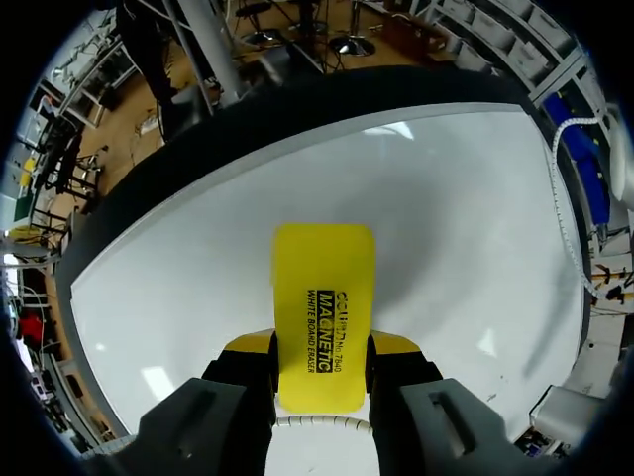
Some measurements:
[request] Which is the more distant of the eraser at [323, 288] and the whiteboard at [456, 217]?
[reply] the whiteboard
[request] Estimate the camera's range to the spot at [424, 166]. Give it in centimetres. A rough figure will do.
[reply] 16 centimetres
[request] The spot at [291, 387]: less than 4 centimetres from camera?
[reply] no
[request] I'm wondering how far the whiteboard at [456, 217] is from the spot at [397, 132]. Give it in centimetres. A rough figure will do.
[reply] 9 centimetres
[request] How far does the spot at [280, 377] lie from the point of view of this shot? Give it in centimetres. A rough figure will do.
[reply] 9 centimetres
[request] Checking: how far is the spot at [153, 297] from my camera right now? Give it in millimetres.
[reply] 144 millimetres
